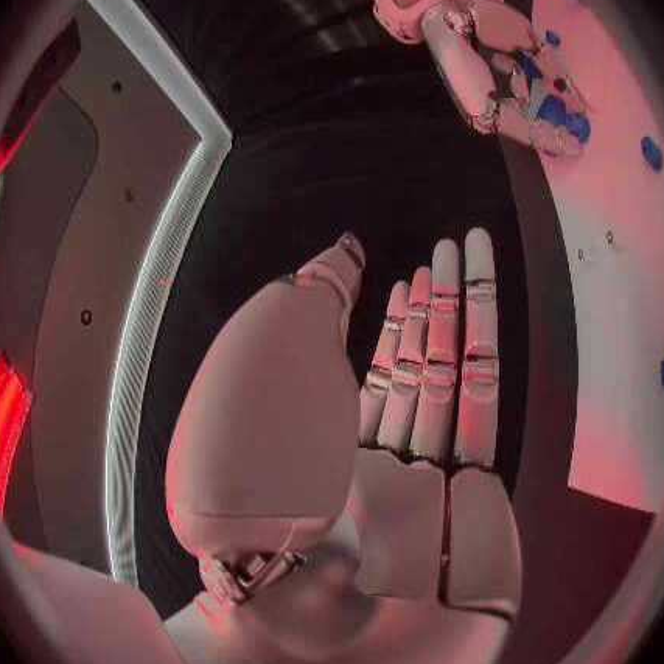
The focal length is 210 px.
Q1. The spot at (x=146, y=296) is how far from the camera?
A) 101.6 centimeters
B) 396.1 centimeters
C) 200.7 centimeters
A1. A

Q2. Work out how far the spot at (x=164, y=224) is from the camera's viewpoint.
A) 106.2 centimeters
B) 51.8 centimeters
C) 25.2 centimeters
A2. A

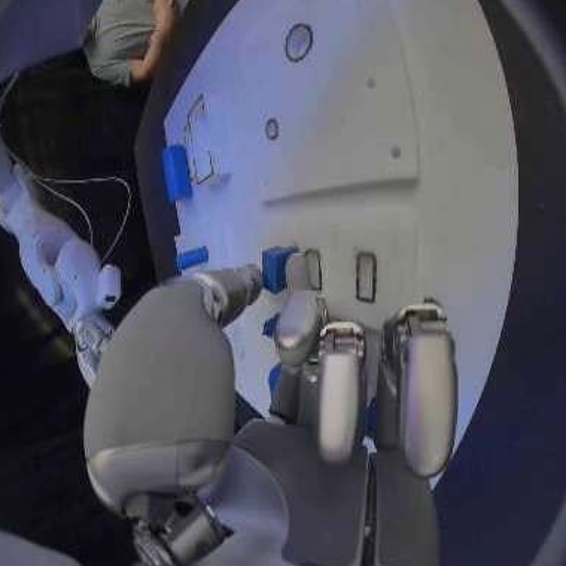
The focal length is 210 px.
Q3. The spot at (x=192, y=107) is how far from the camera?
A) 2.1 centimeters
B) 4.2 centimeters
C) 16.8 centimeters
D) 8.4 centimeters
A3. C

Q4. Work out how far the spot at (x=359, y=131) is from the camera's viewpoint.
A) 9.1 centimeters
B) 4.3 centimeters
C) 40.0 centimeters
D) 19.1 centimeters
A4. A

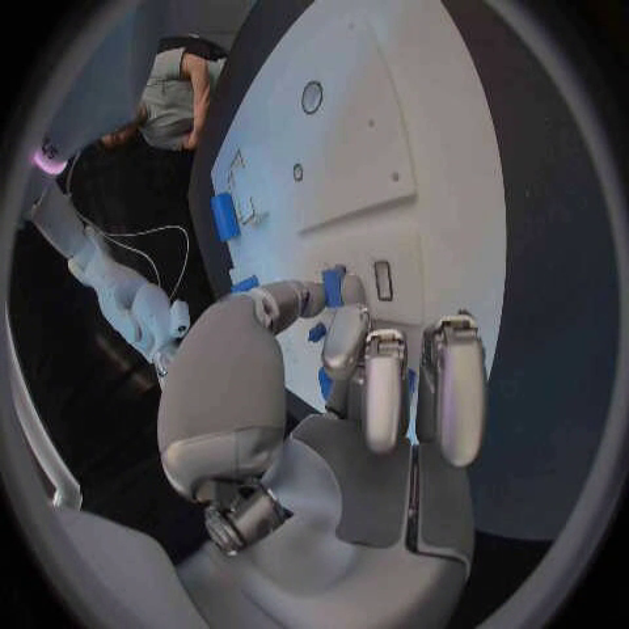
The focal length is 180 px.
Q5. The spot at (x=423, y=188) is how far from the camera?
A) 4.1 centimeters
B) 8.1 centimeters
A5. B

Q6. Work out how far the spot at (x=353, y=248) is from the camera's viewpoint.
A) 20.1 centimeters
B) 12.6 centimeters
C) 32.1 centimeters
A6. B

